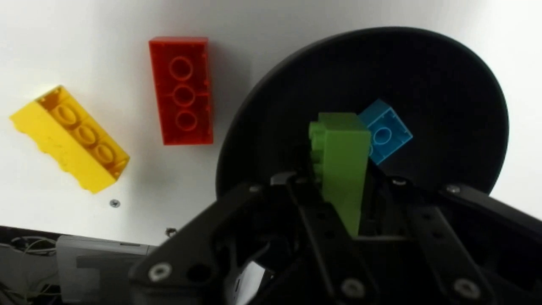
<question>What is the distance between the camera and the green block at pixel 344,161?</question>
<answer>around 14.8 cm</answer>
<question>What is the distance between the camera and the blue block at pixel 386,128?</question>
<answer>around 21.2 cm</answer>
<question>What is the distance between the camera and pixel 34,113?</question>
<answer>around 17.2 cm</answer>
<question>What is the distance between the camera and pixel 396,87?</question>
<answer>around 21.3 cm</answer>
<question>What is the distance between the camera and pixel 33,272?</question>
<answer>around 117.8 cm</answer>
